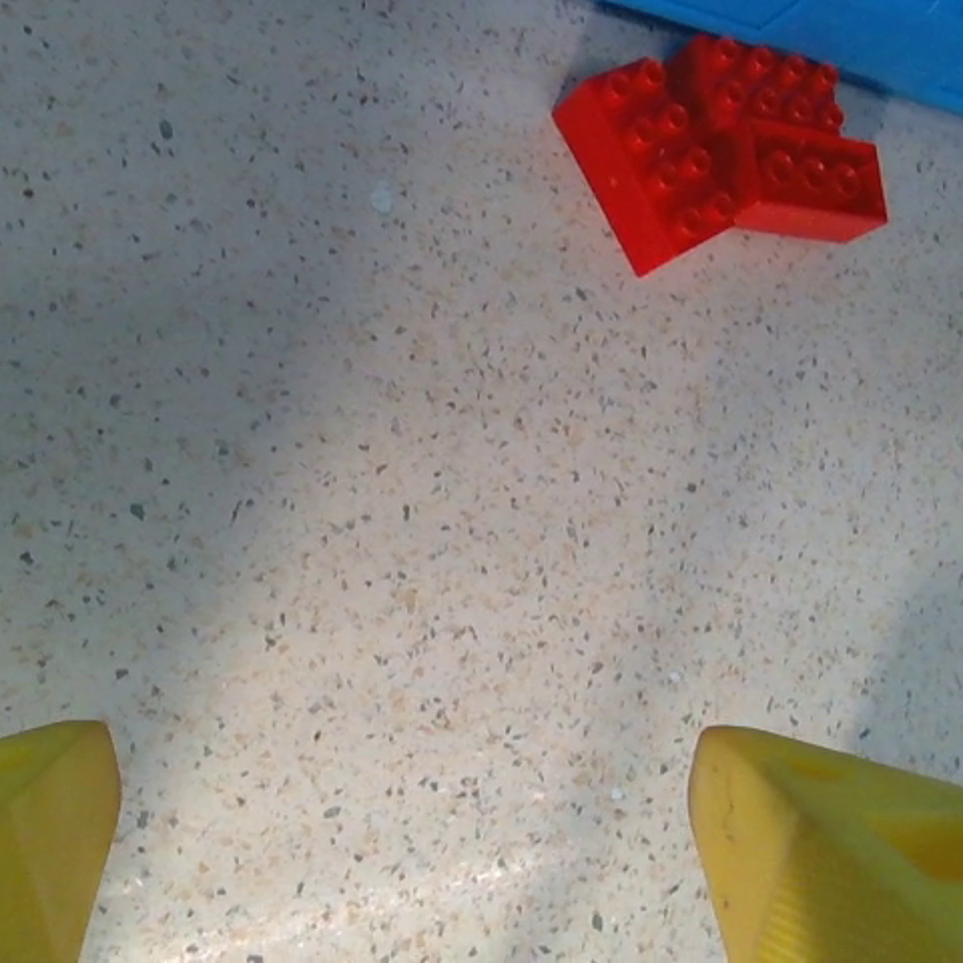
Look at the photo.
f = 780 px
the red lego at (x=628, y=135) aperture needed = 0.04 metres.
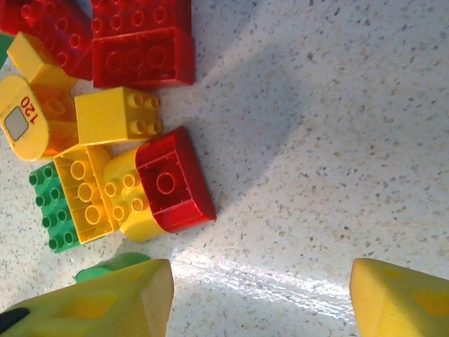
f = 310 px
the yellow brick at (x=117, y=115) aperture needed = 0.03 metres.
